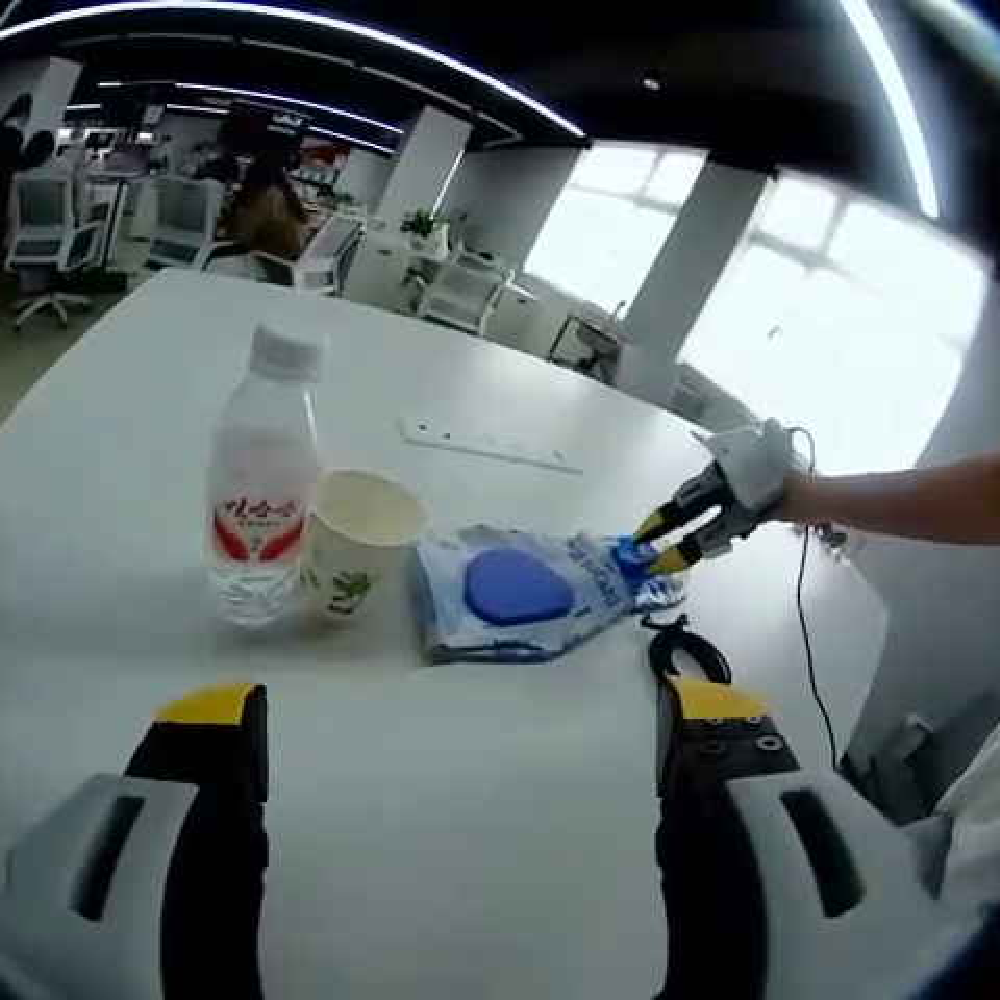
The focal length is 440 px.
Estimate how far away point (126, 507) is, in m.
0.253
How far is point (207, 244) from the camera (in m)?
1.750
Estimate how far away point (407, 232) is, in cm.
314.7
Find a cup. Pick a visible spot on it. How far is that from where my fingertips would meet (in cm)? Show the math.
Where the fingertips would meet: at (453, 664), depth ≈ 12.4 cm
Cup: at (353, 542), depth ≈ 22.0 cm
Ahead = object depth - fingertip depth = 22.0 - 12.4 = 9.6 cm
Right of the fingertips ≈ -5.4 cm
Down from the fingertips ≈ -2.6 cm
Distance = sqrt(ahead^2 + right^2 + down^2) = sqrt(9.6^2 + (-5.4)^2 + (-2.6)^2) = 11.3 cm
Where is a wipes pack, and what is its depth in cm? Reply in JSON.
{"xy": [517, 596], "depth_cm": 34.8}
